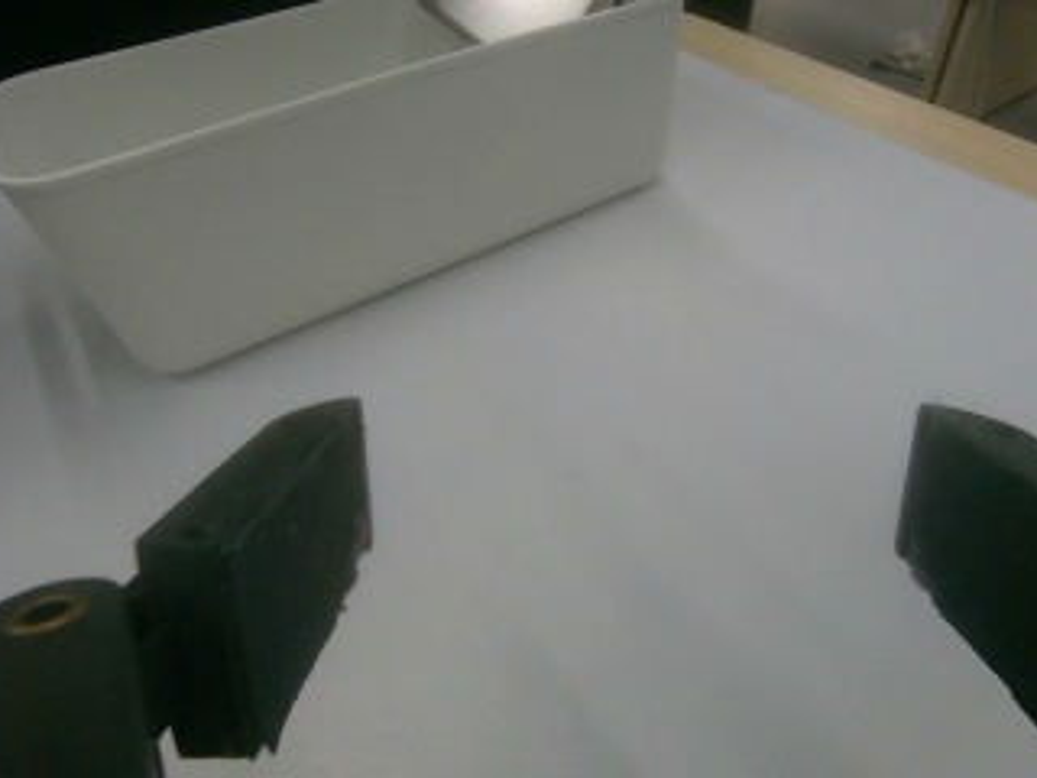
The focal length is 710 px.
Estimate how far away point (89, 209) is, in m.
0.226
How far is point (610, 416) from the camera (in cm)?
25.9
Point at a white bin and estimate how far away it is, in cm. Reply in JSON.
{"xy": [267, 163], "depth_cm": 24.7}
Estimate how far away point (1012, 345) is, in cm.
27.1
